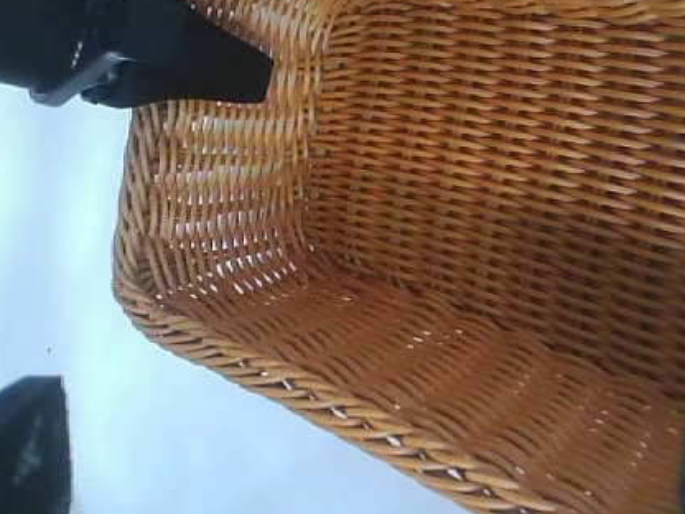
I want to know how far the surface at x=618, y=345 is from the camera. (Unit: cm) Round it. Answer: Approximately 30 centimetres.
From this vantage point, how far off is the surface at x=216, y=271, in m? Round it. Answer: Maybe 0.37 metres.
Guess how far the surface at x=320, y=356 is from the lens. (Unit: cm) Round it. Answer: About 31 centimetres.
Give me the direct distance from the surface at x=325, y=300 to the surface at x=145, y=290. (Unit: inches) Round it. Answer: Best guess: 3 inches.
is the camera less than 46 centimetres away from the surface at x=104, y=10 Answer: yep
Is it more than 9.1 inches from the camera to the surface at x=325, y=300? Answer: yep
